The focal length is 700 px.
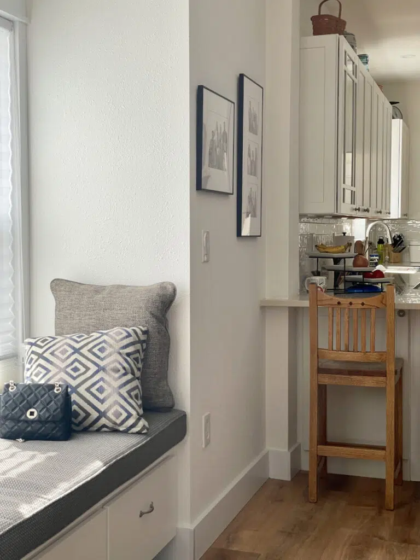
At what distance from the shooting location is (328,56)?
3625 millimetres

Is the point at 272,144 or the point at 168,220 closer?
the point at 168,220

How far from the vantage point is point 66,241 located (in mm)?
2738

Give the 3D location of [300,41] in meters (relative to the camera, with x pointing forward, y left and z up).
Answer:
(3.64, -0.47, 1.24)

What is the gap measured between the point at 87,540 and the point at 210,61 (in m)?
1.76

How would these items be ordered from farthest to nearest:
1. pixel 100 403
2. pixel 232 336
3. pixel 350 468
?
pixel 350 468 > pixel 232 336 > pixel 100 403

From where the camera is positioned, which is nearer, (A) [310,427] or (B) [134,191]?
(B) [134,191]

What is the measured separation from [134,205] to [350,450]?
148 centimetres

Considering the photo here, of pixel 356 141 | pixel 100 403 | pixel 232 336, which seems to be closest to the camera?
pixel 100 403

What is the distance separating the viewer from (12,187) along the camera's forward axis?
2.71m

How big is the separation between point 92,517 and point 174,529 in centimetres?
69

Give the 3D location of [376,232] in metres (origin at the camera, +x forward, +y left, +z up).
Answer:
(7.62, -1.82, 0.52)

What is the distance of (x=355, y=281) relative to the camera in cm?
403

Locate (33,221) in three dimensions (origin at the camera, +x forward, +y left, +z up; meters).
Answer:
(2.79, 0.70, 0.23)

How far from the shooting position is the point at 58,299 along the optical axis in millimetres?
2590

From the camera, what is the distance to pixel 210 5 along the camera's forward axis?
265cm

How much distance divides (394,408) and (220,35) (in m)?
1.75

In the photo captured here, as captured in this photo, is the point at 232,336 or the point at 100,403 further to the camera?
the point at 232,336

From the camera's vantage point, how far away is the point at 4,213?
8.74 feet

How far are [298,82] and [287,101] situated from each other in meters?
0.26

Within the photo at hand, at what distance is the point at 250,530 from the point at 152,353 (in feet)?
3.07

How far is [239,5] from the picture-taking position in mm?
3000

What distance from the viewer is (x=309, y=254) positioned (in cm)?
414
